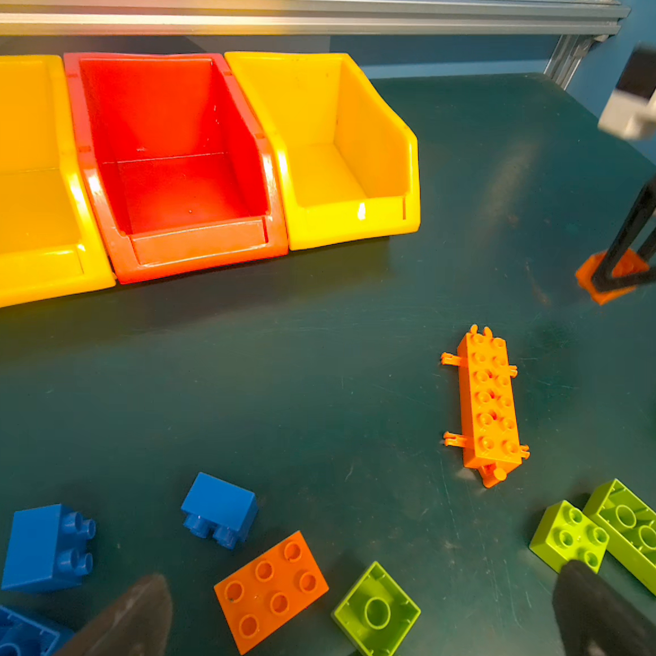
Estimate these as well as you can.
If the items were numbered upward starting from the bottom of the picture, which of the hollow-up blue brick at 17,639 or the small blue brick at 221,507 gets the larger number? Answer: The small blue brick.
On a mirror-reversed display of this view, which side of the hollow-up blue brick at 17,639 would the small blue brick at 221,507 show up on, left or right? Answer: Left.
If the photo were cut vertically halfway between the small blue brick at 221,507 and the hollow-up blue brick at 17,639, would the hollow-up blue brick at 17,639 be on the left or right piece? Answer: Left.
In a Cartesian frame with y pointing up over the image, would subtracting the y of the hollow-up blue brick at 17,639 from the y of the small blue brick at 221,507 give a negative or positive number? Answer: Positive.
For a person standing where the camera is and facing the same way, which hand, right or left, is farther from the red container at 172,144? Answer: Right.
